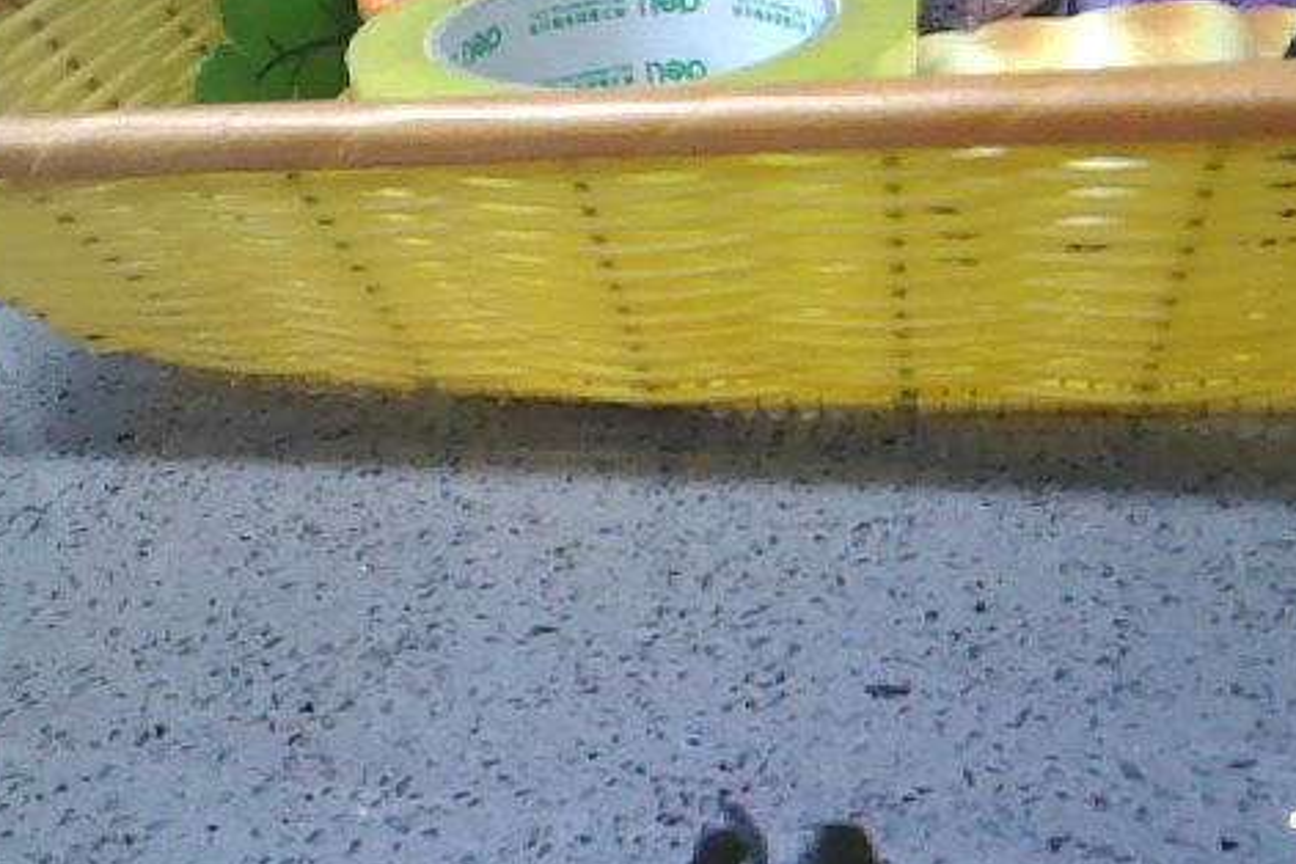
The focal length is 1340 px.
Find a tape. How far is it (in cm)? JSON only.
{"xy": [628, 15], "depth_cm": 30.5}
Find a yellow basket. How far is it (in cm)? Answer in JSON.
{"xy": [758, 240], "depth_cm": 20.3}
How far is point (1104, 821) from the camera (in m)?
0.174
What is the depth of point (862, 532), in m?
0.224
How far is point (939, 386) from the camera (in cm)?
23.3
